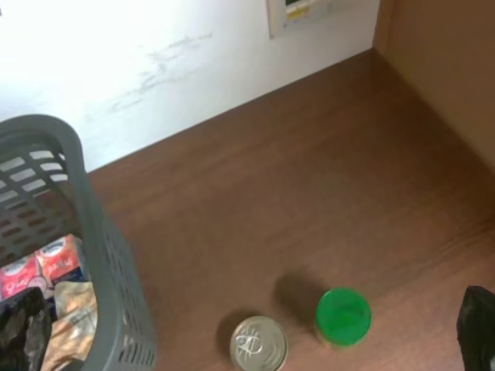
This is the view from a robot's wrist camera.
Quick check: width of the green-lidded jar at column 342, row 320?
Looks like 6.7cm.
Quick check: how far is the green-lidded jar at column 342, row 320 from the small tin can at column 258, row 341?
About 11.8cm, straight-line.
What's the depth to the small tin can at column 258, row 341?
I'd say 51.8cm.
I want to know how far the green-lidded jar at column 342, row 320 is from the camera.
I'd say 47.5cm.
